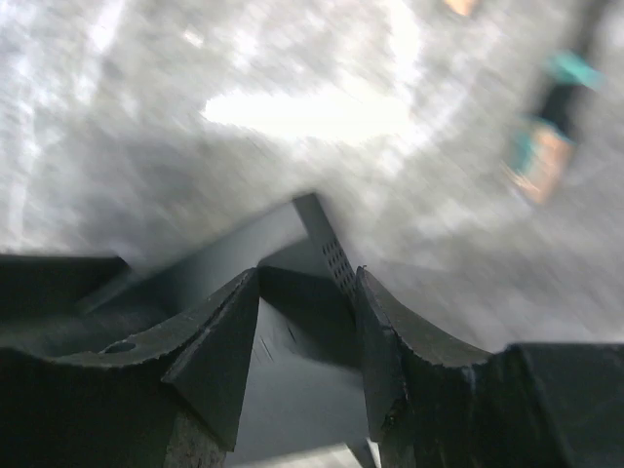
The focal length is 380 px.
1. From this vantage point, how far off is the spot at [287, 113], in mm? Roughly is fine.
160 mm
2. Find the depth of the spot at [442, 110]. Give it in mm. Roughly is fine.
141 mm
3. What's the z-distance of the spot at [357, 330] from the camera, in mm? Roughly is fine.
143 mm
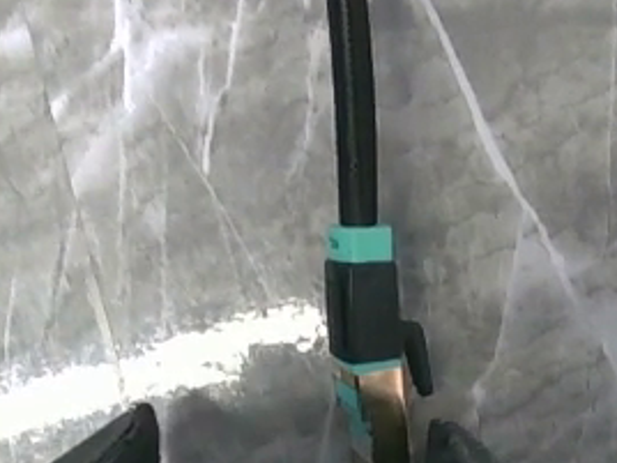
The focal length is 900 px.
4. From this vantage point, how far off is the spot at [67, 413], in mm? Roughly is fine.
160 mm
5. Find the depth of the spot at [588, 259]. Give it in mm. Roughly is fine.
150 mm
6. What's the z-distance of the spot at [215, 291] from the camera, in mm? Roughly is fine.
158 mm
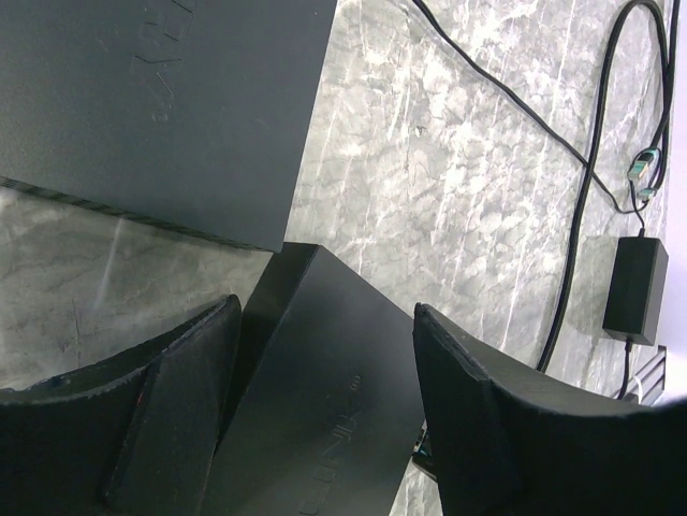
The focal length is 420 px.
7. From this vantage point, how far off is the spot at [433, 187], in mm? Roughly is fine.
228 mm
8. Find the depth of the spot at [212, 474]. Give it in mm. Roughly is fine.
123 mm
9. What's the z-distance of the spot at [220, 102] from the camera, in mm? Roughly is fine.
117 mm
